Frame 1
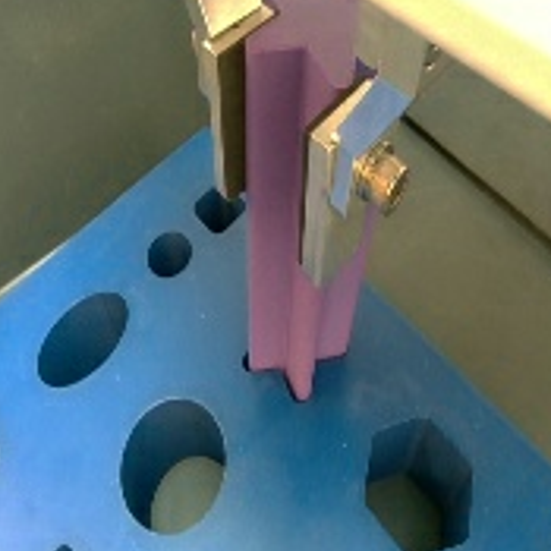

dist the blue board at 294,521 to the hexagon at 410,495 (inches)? 3.0 inches
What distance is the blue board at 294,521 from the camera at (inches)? 7.2 inches
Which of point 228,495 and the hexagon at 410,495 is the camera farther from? The hexagon at 410,495
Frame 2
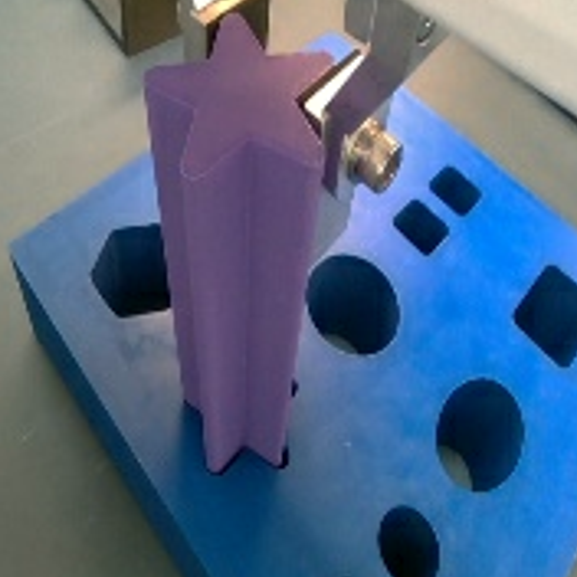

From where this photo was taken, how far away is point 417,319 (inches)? 9.3 inches
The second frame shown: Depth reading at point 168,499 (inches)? 7.1 inches
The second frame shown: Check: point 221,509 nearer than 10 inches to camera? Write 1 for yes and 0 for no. 1
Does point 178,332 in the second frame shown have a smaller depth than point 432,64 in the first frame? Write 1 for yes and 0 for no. 0
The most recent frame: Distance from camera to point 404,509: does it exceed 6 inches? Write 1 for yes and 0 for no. 1
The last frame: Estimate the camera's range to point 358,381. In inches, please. 8.5 inches
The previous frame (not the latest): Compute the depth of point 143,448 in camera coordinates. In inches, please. 8.4 inches
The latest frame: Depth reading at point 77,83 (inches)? 14.1 inches
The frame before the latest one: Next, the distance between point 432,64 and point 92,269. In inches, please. 7.6 inches
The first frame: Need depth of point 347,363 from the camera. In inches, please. 8.4 inches
